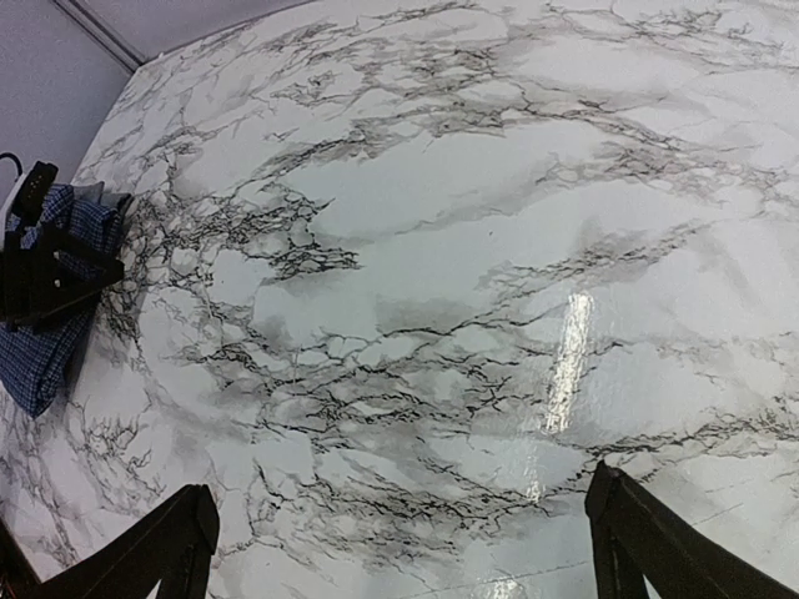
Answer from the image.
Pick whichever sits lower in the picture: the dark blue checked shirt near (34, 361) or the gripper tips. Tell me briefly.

The gripper tips are lower in the picture.

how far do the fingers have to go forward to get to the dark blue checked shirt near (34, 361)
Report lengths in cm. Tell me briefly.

Still 19.6 centimetres.

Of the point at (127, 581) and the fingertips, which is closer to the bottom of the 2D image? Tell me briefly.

The point at (127, 581) is closer to the bottom edge than the fingertips.

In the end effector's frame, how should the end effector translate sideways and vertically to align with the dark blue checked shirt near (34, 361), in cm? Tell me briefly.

You'd move 34.4 centimetres to the left and 10.7 centimetres down.

